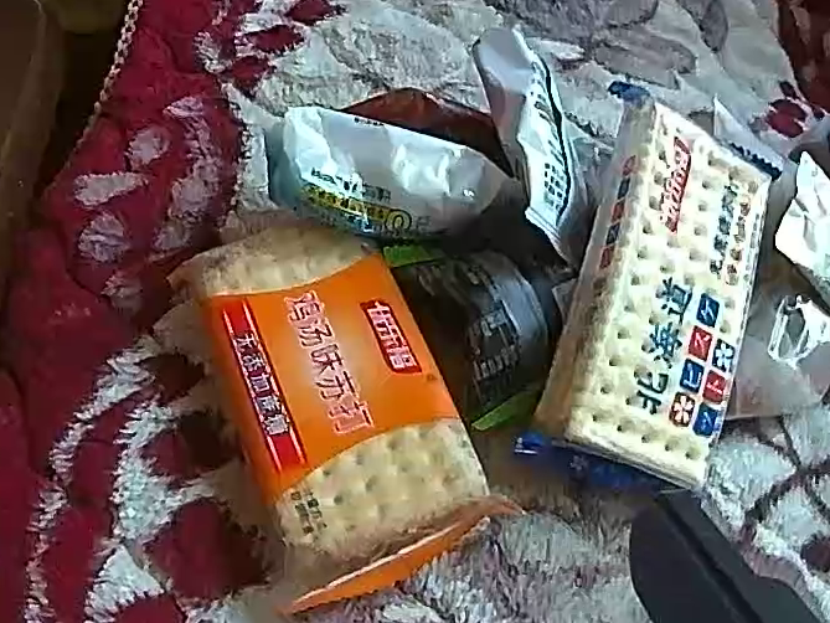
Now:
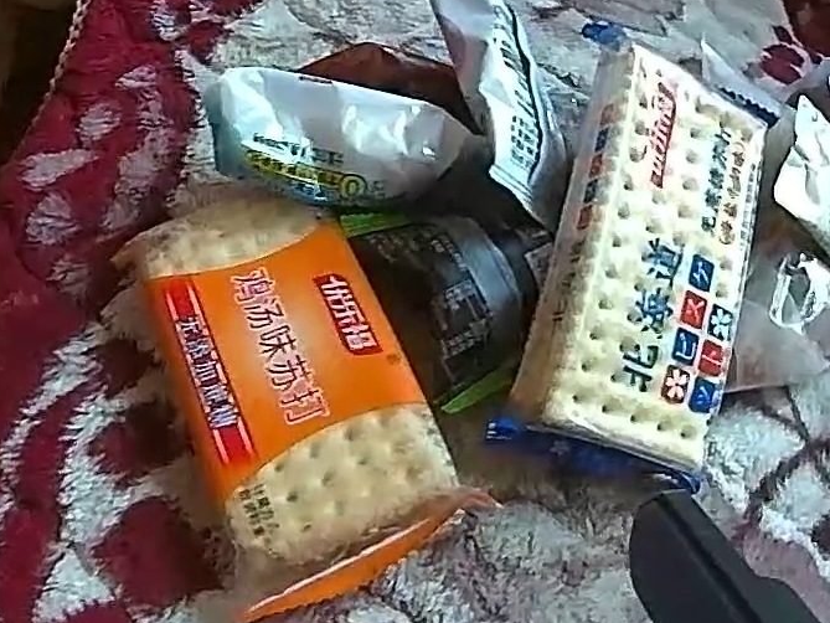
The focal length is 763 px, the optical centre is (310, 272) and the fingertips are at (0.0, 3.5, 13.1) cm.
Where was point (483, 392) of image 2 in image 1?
[510, 412]
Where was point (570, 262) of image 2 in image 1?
[593, 296]
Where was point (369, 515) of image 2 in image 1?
[408, 517]
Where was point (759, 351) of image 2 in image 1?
[757, 383]
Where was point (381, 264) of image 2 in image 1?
[421, 293]
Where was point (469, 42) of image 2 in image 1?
[509, 95]
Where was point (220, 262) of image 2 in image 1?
[273, 285]
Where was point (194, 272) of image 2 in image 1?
[248, 293]
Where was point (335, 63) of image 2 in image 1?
[381, 106]
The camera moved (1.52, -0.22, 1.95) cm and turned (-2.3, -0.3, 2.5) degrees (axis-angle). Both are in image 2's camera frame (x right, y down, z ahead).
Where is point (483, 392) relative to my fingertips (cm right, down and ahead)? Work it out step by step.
Match in image 1: (510, 412)
Lens distortion: too large to triangulate
Depth ≈ 19.7 cm
Right of the camera ≈ 4.6 cm
Down from the camera ≈ 3.2 cm
Offset = (right, down, depth) − fingertips = (4.6, 3.2, 19.7) − (0.0, 3.5, 13.1) = (4.6, -0.3, 6.6) cm
Between the fingers? no
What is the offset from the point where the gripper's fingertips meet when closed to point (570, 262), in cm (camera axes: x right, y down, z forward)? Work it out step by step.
Match in image 1: (593, 296)
Lens distortion: too large to triangulate
Depth ≈ 18.4 cm
Right of the camera ≈ 6.5 cm
Down from the camera ≈ -0.3 cm
Offset = (right, down, depth) − fingertips = (6.5, -0.3, 18.4) − (0.0, 3.5, 13.1) = (6.5, -3.8, 5.3) cm
Between the fingers? no
